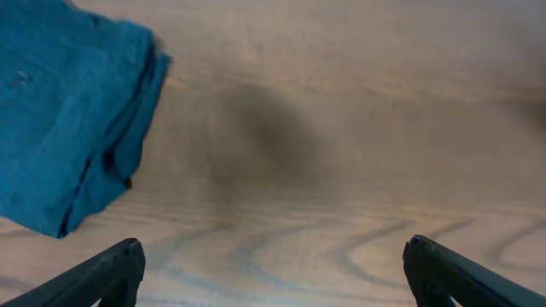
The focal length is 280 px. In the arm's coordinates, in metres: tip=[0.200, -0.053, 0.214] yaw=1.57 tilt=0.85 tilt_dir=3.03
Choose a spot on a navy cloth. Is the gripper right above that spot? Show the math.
Navy cloth: at (82, 65)
Going straight down, the gripper lands at: (246, 262)
Gap right in the image ≈ -0.214 m
Gap up in the image ≈ 0.225 m
Image right, in the arm's axes = (cos(yaw), sin(yaw)) = (cos(1.57), sin(1.57)) = (0.001, 1.000)
Image up, in the arm's axes = (-sin(yaw), cos(yaw)) = (-1.000, 0.001)
Move = gap right × image right + gap up × image up = -0.214 × (0.001, 1.000) + 0.225 × (-1.000, 0.001) = (-0.225, -0.214) m
Target = tip + move = (0.200, -0.053) + (-0.225, -0.214) = (-0.025, -0.267) m
Distance to move = √((-0.225)² + (-0.214)²) = 0.311 m
Lined up (within 0.02 m)? 0.311 ≥ 0.02, so no
